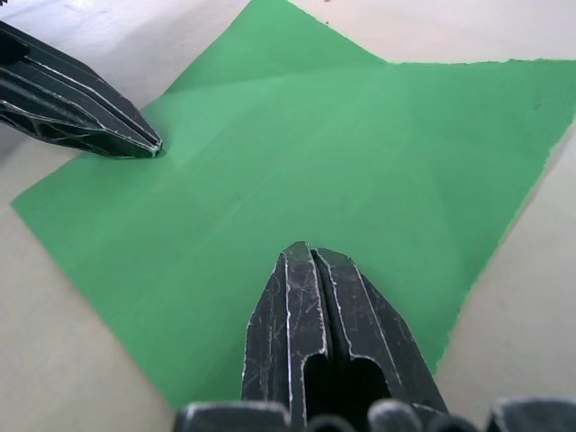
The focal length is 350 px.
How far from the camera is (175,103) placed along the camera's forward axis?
0.16 m

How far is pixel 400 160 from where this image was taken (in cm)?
12.1

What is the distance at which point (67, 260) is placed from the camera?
0.393ft

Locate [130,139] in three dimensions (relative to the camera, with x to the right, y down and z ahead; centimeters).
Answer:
(-6.0, -2.8, 13.1)

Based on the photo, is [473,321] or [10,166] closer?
[473,321]

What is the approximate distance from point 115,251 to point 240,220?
4.3cm

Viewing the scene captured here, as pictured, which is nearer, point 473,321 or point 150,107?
point 473,321

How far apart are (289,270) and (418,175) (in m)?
0.06

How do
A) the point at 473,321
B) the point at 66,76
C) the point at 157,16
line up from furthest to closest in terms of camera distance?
1. the point at 157,16
2. the point at 66,76
3. the point at 473,321

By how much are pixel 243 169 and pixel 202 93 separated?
55 millimetres

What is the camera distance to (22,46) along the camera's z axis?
12.7 cm

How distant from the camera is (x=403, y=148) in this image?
0.404ft

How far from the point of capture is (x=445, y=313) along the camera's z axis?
9.1cm

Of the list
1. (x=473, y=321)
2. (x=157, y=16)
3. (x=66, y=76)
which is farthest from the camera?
(x=157, y=16)

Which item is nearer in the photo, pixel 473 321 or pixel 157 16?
pixel 473 321

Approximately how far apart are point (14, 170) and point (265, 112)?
4.52 inches

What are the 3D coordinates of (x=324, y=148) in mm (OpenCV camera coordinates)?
(13, -24, 131)

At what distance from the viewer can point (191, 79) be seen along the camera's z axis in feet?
0.56

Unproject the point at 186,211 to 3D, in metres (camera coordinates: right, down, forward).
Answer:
(-0.036, -0.001, 0.124)

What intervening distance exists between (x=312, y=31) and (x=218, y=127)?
77mm

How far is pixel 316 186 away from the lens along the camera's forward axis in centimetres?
12.2

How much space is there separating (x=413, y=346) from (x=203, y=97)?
139mm

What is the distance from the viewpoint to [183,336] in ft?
0.32
